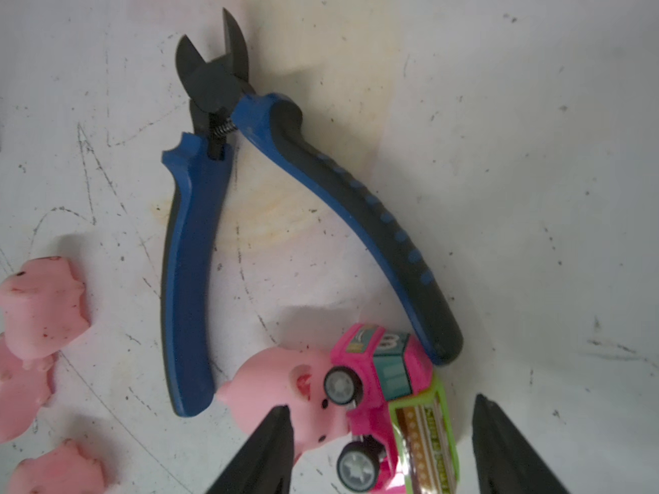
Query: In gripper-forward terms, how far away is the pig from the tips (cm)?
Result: 1.6 centimeters
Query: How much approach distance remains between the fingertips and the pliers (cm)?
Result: 4.5 centimeters
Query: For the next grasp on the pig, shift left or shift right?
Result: left
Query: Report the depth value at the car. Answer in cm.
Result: 10.1 centimeters
